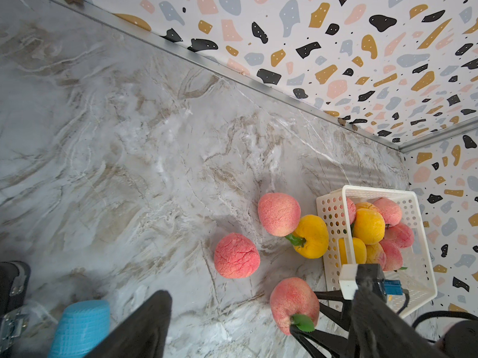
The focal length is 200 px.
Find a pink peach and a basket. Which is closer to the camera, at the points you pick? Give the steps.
Pink peach: at (236, 257), depth: about 27.5 cm
Basket: at (416, 277), depth: about 55.3 cm
Depths: 27.5 < 55.3
Answer: pink peach
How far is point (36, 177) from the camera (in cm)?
22.4
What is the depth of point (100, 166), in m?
0.257
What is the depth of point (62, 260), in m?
0.223
